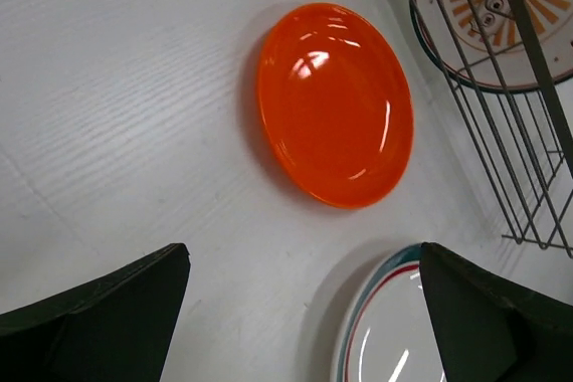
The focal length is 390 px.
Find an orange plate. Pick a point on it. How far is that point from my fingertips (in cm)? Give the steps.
Where the fingertips would meet: pixel (301, 251), depth ≈ 14.9 cm
Orange plate: pixel (332, 89), depth ≈ 29.5 cm
Forward = object depth - fingertip depth = 29.5 - 14.9 = 14.6 cm
Right of the fingertips ≈ 1.8 cm
Down from the fingertips ≈ -10.5 cm
Straight-line distance = √(forward² + right² + down²) = √(14.6² + 1.8² + (-10.5)²) = 18.1 cm
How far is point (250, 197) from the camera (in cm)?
25.8
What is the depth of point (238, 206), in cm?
25.3
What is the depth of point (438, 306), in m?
0.125
